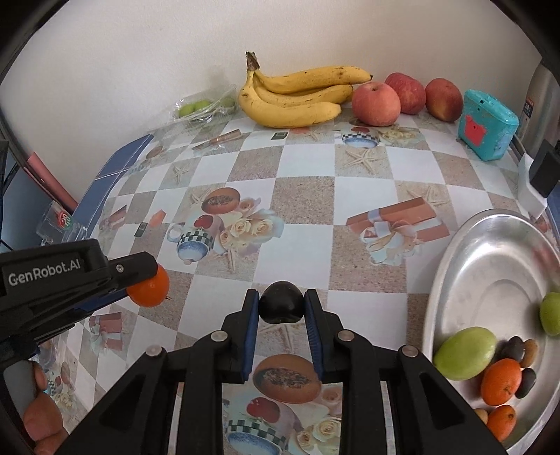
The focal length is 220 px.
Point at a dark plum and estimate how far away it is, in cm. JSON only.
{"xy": [280, 306], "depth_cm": 10.8}
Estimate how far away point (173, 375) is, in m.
0.061
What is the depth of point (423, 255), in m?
0.155
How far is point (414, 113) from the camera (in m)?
0.252
